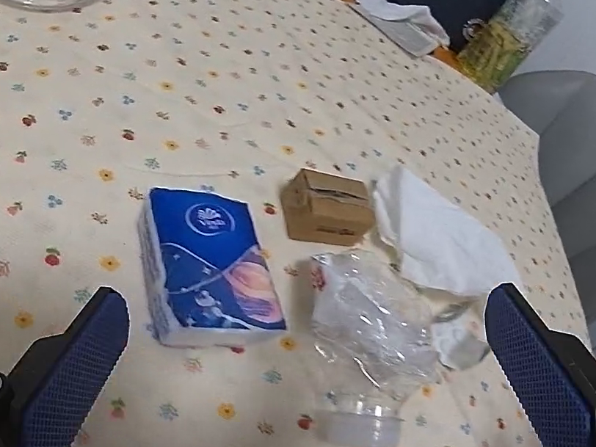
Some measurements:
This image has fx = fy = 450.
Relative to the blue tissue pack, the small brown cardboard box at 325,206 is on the right in the image.
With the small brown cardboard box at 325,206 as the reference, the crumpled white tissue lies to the right in the picture.
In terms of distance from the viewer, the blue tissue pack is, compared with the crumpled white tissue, closer.
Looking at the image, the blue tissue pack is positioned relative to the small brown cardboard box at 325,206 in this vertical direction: down.
